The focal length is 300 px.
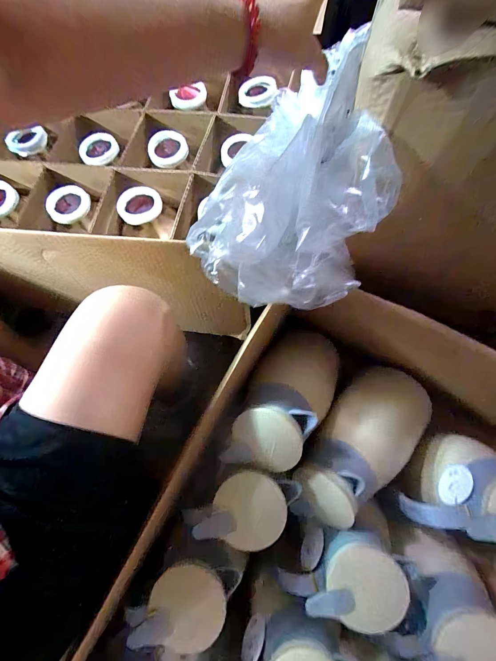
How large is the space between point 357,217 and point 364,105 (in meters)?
0.09

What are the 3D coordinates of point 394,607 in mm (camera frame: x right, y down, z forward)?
(159, 301, 321)

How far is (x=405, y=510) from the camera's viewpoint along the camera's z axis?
39.1cm

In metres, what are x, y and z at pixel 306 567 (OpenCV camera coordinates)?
(0.074, 0.296, 0.370)

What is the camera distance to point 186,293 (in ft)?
1.45

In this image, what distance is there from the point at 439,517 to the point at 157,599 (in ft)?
1.13

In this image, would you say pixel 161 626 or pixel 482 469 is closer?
pixel 161 626

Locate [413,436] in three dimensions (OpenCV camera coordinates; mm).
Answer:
(245, 158, 438)

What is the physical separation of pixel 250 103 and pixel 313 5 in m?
0.14

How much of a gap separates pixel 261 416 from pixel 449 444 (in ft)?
1.01

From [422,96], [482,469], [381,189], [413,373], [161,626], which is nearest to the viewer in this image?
[422,96]

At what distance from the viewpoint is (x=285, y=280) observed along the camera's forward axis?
0.32 meters

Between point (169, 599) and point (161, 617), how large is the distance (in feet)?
0.06

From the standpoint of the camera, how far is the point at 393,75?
22.2 centimetres

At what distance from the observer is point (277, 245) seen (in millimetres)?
297

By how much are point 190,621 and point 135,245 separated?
439 millimetres

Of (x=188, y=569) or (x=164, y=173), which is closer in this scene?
(x=188, y=569)

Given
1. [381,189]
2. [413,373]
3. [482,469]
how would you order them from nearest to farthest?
1. [381,189]
2. [482,469]
3. [413,373]

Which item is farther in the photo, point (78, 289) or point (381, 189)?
point (78, 289)

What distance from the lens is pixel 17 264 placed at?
0.45 m

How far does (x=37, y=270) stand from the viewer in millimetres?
448

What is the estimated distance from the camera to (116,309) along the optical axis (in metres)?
0.31

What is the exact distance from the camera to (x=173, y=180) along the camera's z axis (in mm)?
409
